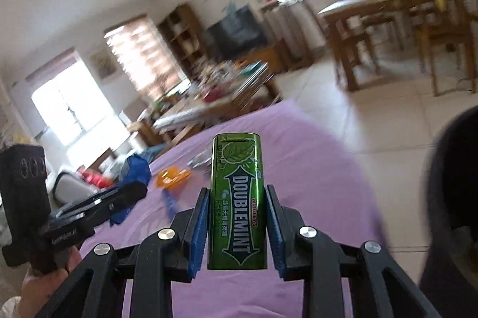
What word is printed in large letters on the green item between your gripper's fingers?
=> Doublemint
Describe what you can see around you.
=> Your gripper's black and blue fingers are around a green Doublemint pack, above a surface covered with a purple cloth. Another gripper is at the left with a hand near it, and a few blurry items lie on the cloth. Behind are a cluttered table, bright windows, a dark screen, and wooden chairs on a pale tiled floor.
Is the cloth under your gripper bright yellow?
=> No, it's purple.
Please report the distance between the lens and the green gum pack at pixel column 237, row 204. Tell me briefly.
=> Around 10.5 centimeters.
